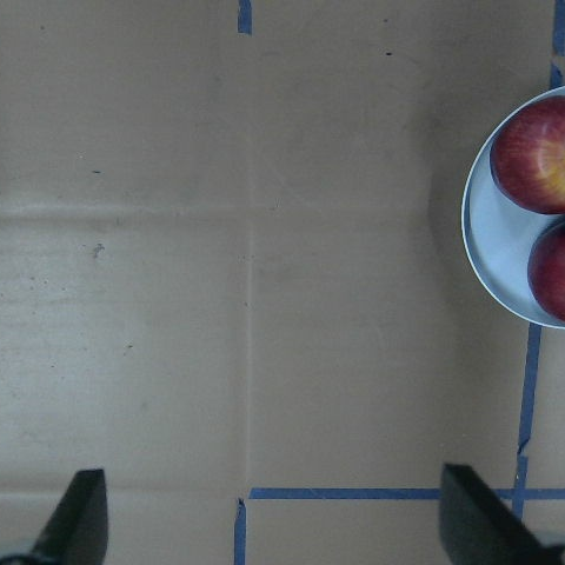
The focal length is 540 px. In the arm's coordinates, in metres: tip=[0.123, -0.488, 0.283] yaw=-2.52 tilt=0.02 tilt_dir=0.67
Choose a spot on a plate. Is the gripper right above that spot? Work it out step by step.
Plate: at (500, 230)
Where the gripper would land: (252, 322)
Gap right in the picture ≈ 0.191 m
Gap up in the picture ≈ 0.071 m
Picture right, in the arm's axes = (cos(yaw), sin(yaw)) = (cos(-2.52), sin(-2.52)) = (-0.813, -0.582)
Picture up, in the arm's axes = (-sin(yaw), cos(yaw)) = (0.582, -0.813)
Move = gap right × picture right + gap up × picture up = 0.191 × (-0.813, -0.582) + 0.071 × (0.582, -0.813) = (-0.114, -0.169) m
Target = tip + move = (0.123, -0.488) + (-0.114, -0.169) = (0.009, -0.657) m
Length of the move = √((-0.114)² + (-0.169)²) = 0.204 m
Lined up (within 0.02 m)? 0.204 ≥ 0.02, so no
